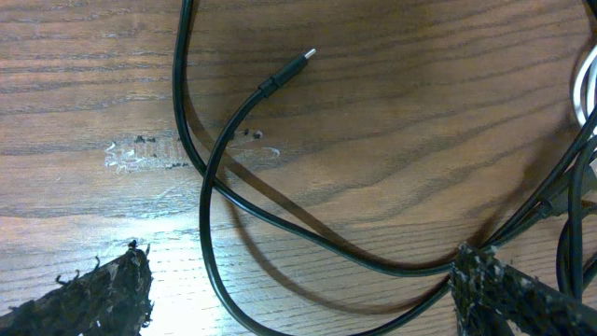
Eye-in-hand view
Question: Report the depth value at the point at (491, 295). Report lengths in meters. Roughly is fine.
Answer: Approximately 0.07 m

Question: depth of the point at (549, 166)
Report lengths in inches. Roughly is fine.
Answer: Approximately 7 in

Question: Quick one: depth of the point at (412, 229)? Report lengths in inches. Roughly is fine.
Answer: Approximately 7 in

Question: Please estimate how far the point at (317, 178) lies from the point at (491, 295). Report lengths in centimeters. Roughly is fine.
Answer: Approximately 10 cm

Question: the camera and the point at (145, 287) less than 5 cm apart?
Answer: No

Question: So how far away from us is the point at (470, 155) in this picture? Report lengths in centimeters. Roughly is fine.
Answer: Approximately 17 cm

